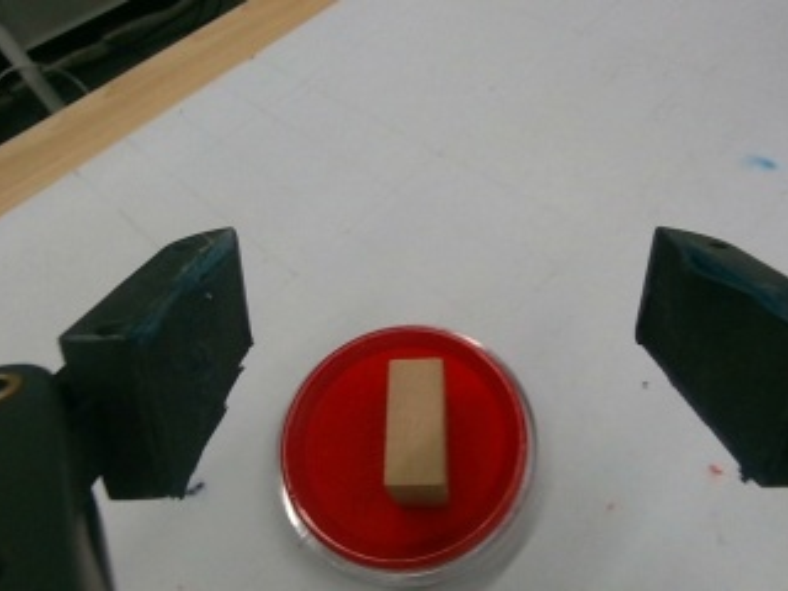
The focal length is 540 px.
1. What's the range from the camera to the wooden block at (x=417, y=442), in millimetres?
Roughly 137 mm.
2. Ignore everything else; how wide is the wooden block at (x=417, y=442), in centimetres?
I'd put it at 1.5 cm.
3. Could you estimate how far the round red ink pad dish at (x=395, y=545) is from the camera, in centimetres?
It's 14.6 cm away.
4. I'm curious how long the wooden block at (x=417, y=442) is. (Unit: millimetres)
My estimate is 39 mm.
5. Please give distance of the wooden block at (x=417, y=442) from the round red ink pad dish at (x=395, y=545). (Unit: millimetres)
Close to 32 mm.
